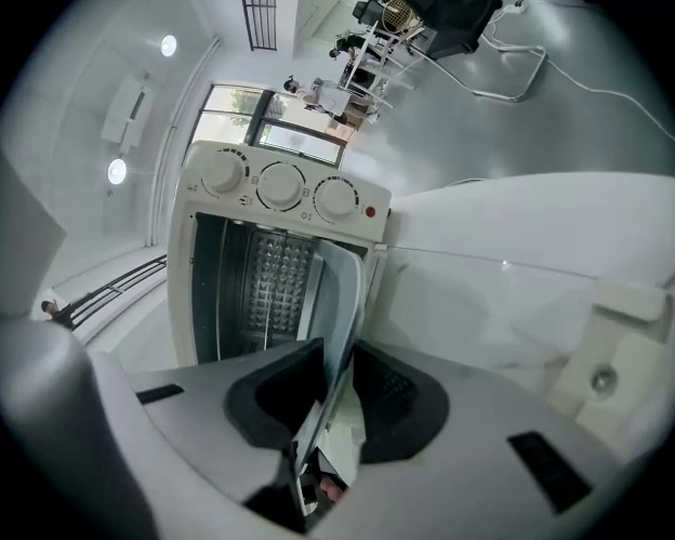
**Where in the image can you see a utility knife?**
I don't see the utility knife anywhere in the frame.

**Work out how much farther the surface at (x=209, y=327) lies from the camera than the surface at (x=479, y=333) does.**
4.7 inches.

**Where in the image can you see a red lamp?**
(x=368, y=212)

**How far into the scene is the surface at (x=394, y=300), counting from the camera?**
7.5 inches.

